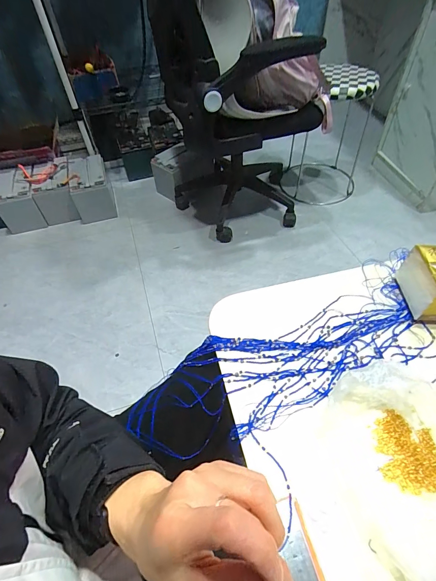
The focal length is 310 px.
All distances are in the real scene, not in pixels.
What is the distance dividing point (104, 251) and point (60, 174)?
372 mm

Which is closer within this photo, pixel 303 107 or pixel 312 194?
pixel 303 107

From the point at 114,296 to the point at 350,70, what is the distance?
4.030 feet

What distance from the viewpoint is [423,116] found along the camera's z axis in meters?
1.277

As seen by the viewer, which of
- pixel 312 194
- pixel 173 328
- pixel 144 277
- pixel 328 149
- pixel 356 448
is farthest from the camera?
pixel 328 149

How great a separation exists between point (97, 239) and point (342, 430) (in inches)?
48.58

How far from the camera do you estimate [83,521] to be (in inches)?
9.67

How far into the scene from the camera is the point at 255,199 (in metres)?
1.363

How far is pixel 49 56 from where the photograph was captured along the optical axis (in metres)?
1.263

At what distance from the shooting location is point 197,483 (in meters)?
0.190

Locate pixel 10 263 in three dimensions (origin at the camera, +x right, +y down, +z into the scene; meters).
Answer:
(-0.842, -0.110, 1.276)

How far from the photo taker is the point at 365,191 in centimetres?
145.9

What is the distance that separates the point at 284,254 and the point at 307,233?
0.491 feet

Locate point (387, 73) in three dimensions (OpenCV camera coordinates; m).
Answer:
(0.988, -1.263, 1.825)

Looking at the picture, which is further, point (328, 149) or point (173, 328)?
point (328, 149)

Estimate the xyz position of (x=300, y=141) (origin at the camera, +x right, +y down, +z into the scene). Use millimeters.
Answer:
(396, -721, 1516)

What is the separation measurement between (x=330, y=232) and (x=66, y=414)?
119.4 centimetres

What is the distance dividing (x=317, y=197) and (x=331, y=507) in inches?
52.64

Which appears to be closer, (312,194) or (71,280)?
(71,280)

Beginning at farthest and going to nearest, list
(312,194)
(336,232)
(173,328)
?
1. (312,194)
2. (336,232)
3. (173,328)

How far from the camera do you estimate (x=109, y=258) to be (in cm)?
124.1

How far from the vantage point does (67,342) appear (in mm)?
1017

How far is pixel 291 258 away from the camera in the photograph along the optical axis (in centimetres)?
121.4
